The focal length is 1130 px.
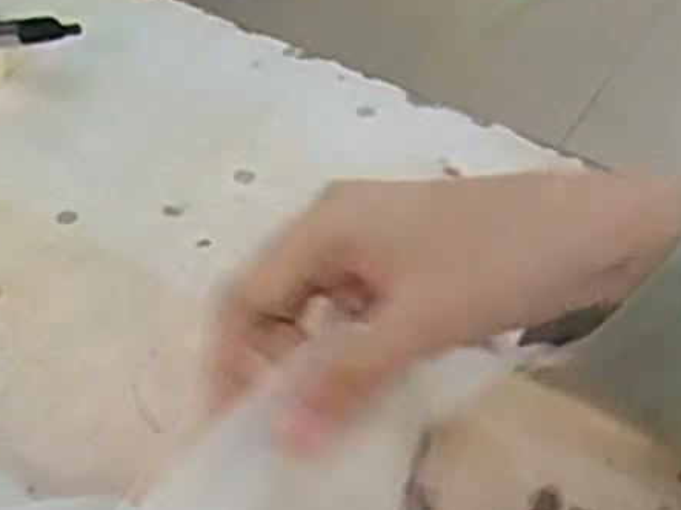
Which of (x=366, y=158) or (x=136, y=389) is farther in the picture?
(x=366, y=158)

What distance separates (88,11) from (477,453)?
1.075 feet

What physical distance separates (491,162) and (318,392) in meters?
0.25

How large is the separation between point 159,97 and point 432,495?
0.25 metres

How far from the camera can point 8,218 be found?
47.5cm

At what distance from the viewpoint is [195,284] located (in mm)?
461

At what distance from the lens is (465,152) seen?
21.43 inches

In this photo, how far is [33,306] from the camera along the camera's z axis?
443 mm

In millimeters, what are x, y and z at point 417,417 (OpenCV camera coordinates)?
(23, 49, 343)

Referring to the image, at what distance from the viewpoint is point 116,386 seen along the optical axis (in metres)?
0.41

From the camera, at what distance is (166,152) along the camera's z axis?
525mm

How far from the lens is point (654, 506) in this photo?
0.41 m

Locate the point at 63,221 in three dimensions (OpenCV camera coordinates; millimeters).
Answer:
(-118, -14, 477)

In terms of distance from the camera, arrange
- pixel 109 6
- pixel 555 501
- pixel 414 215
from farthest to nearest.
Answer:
pixel 109 6
pixel 555 501
pixel 414 215

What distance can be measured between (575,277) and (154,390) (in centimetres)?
16.1

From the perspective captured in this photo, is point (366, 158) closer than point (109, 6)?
Yes

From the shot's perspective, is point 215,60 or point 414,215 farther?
point 215,60

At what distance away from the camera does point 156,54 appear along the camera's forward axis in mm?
574

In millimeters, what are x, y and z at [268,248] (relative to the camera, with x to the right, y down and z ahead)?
(-21, -2, 326)

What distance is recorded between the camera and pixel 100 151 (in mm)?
517

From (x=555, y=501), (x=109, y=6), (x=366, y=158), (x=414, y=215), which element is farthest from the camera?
(x=109, y=6)

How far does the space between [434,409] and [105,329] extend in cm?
15.2

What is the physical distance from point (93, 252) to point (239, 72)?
0.15 meters
